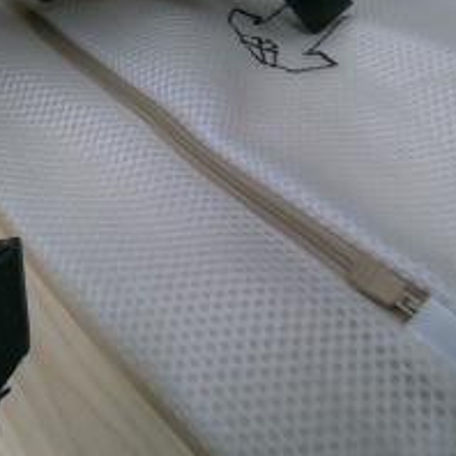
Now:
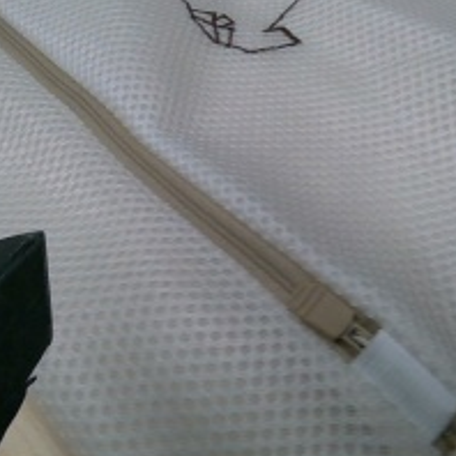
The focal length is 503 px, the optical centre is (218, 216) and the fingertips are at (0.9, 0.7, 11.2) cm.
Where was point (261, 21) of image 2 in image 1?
[301, 46]
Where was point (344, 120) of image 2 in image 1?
[380, 129]
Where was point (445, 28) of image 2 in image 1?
out of view
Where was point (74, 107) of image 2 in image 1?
[142, 115]
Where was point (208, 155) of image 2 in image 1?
[265, 155]
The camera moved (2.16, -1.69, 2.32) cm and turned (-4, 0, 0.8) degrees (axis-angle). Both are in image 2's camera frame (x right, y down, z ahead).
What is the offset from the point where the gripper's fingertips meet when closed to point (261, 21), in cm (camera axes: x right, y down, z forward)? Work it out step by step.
Same point in image 1: (301, 46)
Lens distortion: small
Corrected for the turn = (301, 46) rotated by (4, 0, -0.8) degrees = (301, 5)
Shift in x = 301 - 261 = 40 px
Pixels from centre = 301 - 218 = 83 px
Depth = (focal length * move right - pixels from centre * move ahead) / shift = (503 * 2.16 - 83 * 2.32) / 40 = (1086.48 - 192.56) / 40 = 893.92 / 40 = 22.3 cm
Right of the camera = (x - centre x) * depth / focal length = (261 - 218) * 22.3 / 503 = 1.9 cm
Down from the camera = (y - centre y) * depth / focal length = (21 - 216) * 22.3 / 503 = -8.6 cm
From the fingertips = (right, down, depth) - fingertips = (1.9, -8.6, 22.3) - (0.9, 0.7, 11.2) = (1.0, -9.3, 11.1) cm
Between the fingers? no
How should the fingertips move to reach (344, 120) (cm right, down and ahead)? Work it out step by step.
Same point in image 1: (380, 129)
Lens distortion: small
Corrected for the turn = (380, 129) rotated by (4, 0, -0.8) degrees = (381, 90)
Shift in x = 381 - 344 = 37 px
Pixels from centre = 381 - 218 = 163 px
Depth = (focal length * move right - pixels from centre * move ahead) / shift = (503 * 2.16 - 163 * 2.32) / 37 = (1086.48 - 378.16) / 37 = 708.32 / 37 = 19.1 cm
Right of the camera = (x - centre x) * depth / focal length = (344 - 218) * 19.1 / 503 = 4.8 cm
Down from the camera = (y - centre y) * depth / focal length = (120 - 216) * 19.1 / 503 = -3.6 cm
From the fingertips = (right, down, depth) - fingertips = (4.8, -3.6, 19.1) - (0.9, 0.7, 11.2) = (3.9, -4.3, 7.9) cm
Between the fingers? no
